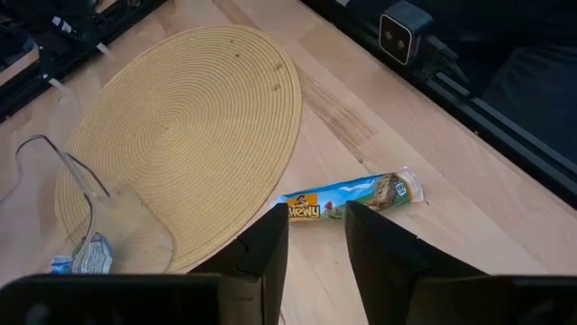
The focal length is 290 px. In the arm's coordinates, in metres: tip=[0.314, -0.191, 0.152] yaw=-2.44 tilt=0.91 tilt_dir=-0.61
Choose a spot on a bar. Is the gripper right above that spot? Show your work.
Bar: pixel (347, 196)
Where the gripper would land: (365, 279)
Gap right in the picture ≈ -0.006 m
Gap up in the picture ≈ 0.066 m
Picture right, in the arm's axes = (cos(yaw), sin(yaw)) = (cos(-2.44), sin(-2.44)) = (-0.764, -0.645)
Picture up, in the arm's axes = (-sin(yaw), cos(yaw)) = (0.645, -0.764)
Move = gap right × picture right + gap up × picture up = -0.006 × (-0.764, -0.645) + 0.066 × (0.645, -0.764) = (0.047, -0.047) m
Target = tip + move = (0.314, -0.191) + (0.047, -0.047) = (0.361, -0.238) m
Distance to move = √(0.047² + (-0.047)²) = 0.066 m
Lined up (within 0.02 m)? 0.066 ≥ 0.02, so no
